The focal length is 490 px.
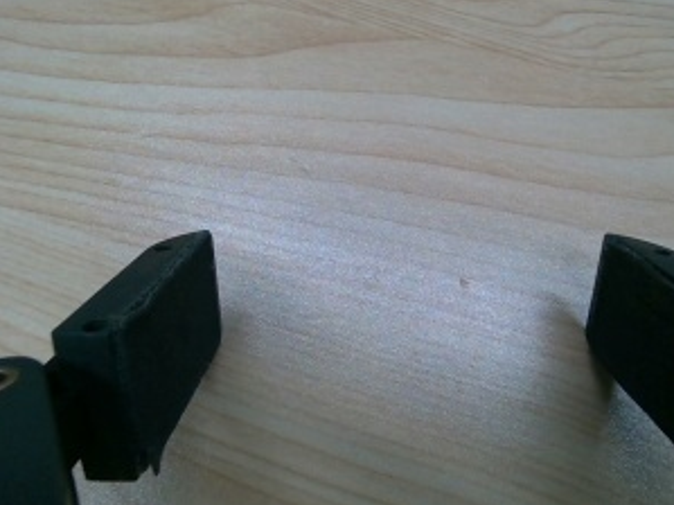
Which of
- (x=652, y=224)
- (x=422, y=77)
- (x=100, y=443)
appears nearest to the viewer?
(x=100, y=443)

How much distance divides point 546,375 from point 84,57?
0.15 metres

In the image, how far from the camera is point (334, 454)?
9.1 cm

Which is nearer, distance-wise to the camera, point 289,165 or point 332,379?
point 332,379

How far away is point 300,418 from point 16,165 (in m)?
0.10

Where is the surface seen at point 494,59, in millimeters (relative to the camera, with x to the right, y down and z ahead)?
(45, -55, 136)

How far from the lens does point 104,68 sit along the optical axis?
5.51 inches

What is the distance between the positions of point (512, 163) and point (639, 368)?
0.06 metres

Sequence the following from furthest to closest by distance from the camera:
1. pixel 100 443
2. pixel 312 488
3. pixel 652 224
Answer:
pixel 652 224 > pixel 312 488 > pixel 100 443

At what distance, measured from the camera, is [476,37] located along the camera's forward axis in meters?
0.14

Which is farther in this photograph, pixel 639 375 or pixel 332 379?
pixel 332 379

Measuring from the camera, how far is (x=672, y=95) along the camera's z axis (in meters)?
0.13

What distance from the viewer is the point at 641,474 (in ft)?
0.29

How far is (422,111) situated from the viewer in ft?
0.42

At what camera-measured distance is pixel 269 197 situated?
11.8 cm

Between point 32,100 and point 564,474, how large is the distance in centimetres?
15.6

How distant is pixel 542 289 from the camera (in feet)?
0.34

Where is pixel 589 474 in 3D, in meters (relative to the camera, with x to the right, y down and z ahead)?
(0.046, 0.041, 0.088)

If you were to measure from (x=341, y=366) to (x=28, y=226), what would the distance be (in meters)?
0.08

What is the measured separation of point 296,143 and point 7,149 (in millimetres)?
73

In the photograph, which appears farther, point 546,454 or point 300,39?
point 300,39

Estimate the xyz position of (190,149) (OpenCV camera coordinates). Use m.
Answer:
(-0.037, -0.026, 0.125)

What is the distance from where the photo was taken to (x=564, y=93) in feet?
0.42
